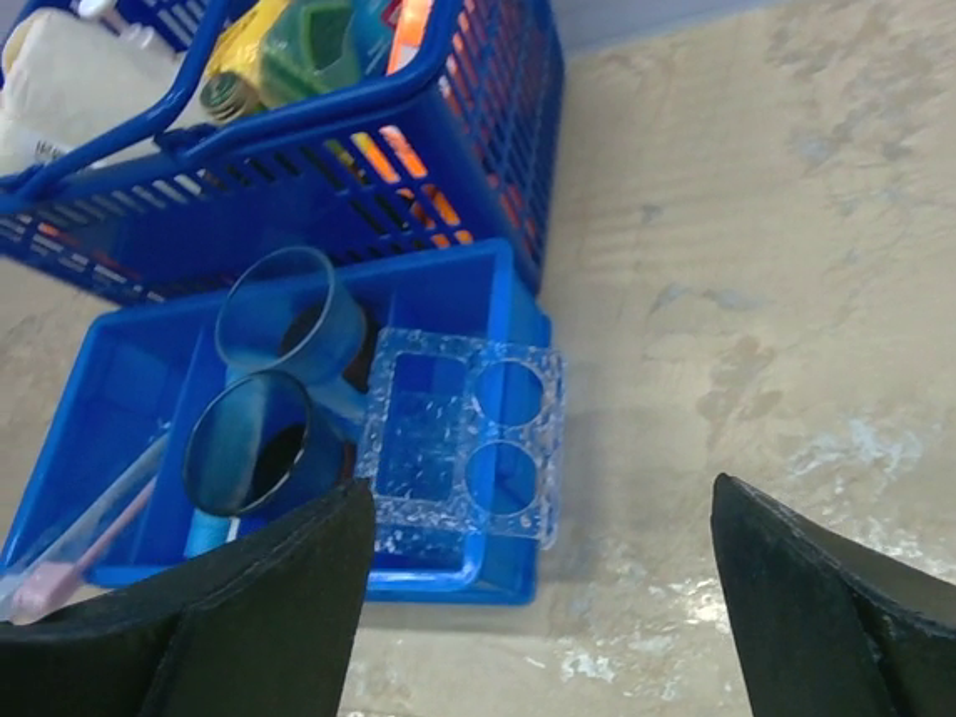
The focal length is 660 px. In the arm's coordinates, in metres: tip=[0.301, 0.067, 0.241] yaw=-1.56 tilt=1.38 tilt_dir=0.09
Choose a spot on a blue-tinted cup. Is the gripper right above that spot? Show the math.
Blue-tinted cup: at (264, 452)
Going straight down, the gripper lands at: (705, 639)
Offset right in the image ≈ -0.231 m
Offset up in the image ≈ 0.104 m
Image right, in the arm's axes = (cos(yaw), sin(yaw)) = (cos(-1.56), sin(-1.56)) = (0.011, -1.000)
Image up, in the arm's axes = (-sin(yaw), cos(yaw)) = (1.000, 0.011)
Move = offset right × image right + offset up × image up = -0.231 × (0.011, -1.000) + 0.104 × (1.000, 0.011) = (0.101, 0.232) m
New position = tip + move = (0.301, 0.067) + (0.101, 0.232) = (0.402, 0.299) m
Length of the move = √(0.101² + 0.232²) = 0.253 m
Lined up (within 0.02 m)? 0.253 ≥ 0.02, so no
